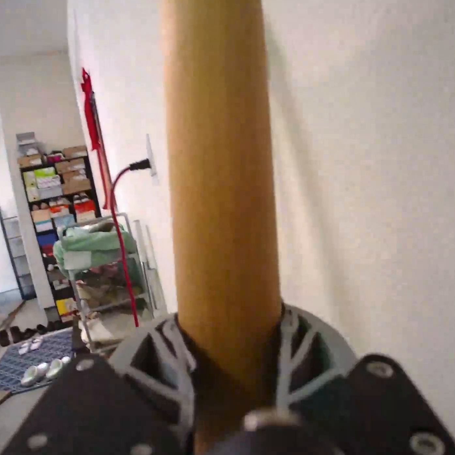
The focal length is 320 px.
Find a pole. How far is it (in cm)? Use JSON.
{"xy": [213, 16], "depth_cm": 8.5}
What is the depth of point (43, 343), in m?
2.846
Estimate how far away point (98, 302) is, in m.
1.268
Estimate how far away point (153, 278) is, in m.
1.209
